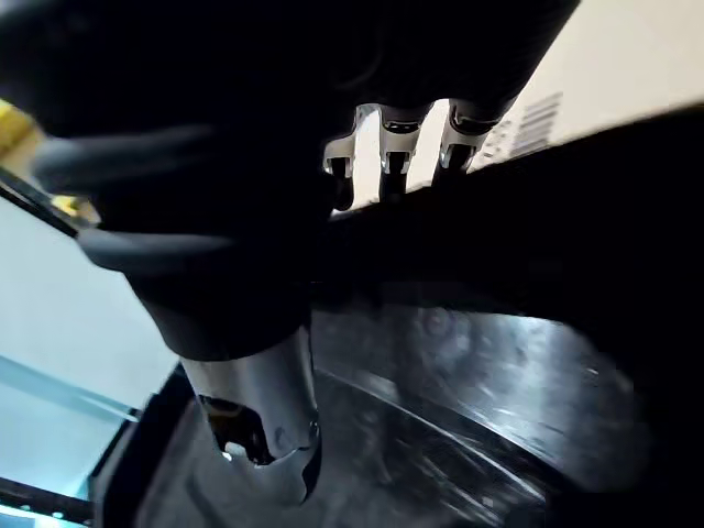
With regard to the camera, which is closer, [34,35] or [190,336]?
[34,35]

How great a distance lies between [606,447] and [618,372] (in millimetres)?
18

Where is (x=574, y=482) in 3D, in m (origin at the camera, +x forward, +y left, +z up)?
(0.078, -0.054, -0.049)

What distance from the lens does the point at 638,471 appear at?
0.072 meters

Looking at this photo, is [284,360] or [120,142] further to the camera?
[284,360]

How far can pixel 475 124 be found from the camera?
0.111 m

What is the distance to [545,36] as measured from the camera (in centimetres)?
6.3

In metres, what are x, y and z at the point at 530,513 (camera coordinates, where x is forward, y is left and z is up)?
(0.082, -0.046, -0.058)

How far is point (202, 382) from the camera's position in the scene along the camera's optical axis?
2.75 inches

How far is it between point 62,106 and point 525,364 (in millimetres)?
114

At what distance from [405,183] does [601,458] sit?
126 mm

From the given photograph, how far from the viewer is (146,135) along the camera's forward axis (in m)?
0.044

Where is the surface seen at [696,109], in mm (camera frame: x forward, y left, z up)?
(94, -102, 48)

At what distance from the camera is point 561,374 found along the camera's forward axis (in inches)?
3.48

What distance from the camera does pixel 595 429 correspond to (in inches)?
3.07

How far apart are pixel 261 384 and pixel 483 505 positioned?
0.069m

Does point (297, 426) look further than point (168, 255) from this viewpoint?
Yes

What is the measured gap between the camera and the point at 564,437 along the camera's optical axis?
80 mm

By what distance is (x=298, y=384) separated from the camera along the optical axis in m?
0.078

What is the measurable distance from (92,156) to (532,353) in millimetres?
110
